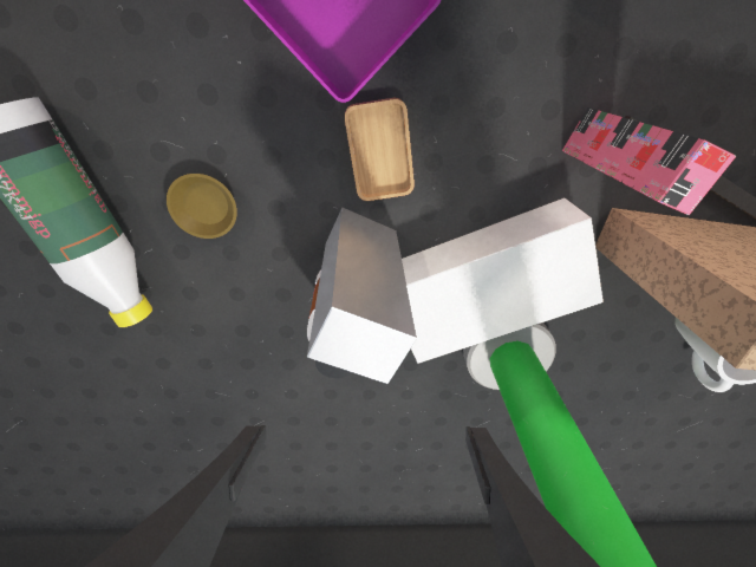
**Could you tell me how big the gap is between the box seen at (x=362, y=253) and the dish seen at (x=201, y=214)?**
About 8 cm.

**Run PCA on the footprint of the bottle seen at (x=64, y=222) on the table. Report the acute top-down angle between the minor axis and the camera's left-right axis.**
About 11°.

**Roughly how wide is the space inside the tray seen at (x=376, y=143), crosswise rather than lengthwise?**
About 4 cm.

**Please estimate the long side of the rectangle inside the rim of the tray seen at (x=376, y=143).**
About 7 cm.

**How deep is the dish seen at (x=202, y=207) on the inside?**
About 1 cm.

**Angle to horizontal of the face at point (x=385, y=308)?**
About 90°.

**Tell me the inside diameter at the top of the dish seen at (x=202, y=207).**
About 5 cm.

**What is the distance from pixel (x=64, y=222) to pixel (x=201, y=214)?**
About 9 cm.

